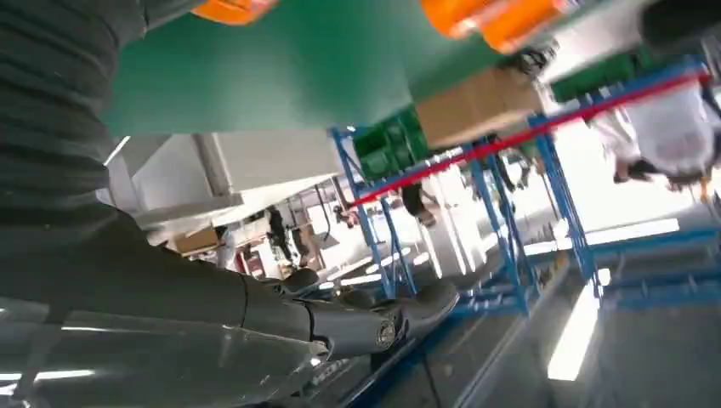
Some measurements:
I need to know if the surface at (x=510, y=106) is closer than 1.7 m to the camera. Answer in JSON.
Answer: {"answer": true}
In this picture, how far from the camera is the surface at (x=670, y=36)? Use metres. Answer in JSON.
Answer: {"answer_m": 0.703}
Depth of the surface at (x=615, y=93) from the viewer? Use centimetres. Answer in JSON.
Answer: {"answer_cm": 179.2}
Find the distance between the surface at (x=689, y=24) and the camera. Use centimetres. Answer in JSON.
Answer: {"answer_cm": 67.9}
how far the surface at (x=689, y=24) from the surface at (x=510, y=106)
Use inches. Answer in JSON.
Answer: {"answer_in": 13.5}
